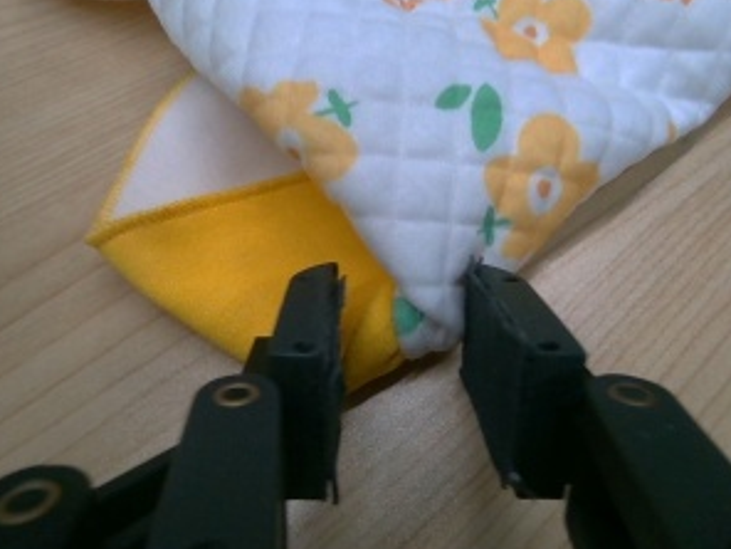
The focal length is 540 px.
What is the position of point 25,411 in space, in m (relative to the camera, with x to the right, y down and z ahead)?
(-0.074, 0.030, 0.113)

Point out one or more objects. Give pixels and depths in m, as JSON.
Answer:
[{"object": "garment", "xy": [465, 119], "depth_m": 0.094}]

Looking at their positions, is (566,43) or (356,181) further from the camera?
(566,43)

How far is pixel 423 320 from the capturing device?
3.64 inches

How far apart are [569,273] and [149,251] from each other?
0.092 metres

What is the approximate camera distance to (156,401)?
0.373 feet

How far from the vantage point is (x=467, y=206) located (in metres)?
0.092

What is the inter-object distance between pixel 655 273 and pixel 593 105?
0.152 ft

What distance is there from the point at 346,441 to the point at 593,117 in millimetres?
79

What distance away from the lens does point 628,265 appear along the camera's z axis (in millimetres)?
126

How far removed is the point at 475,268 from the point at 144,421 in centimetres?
7.6

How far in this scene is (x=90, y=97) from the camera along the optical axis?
0.151 metres

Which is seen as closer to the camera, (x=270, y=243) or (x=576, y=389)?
(x=576, y=389)

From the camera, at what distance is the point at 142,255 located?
100mm

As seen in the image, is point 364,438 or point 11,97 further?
point 11,97

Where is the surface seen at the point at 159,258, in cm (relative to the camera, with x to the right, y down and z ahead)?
(-3.9, -0.3, 10.0)

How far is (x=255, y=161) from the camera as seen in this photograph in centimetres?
12.2

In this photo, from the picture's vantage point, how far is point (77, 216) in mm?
134
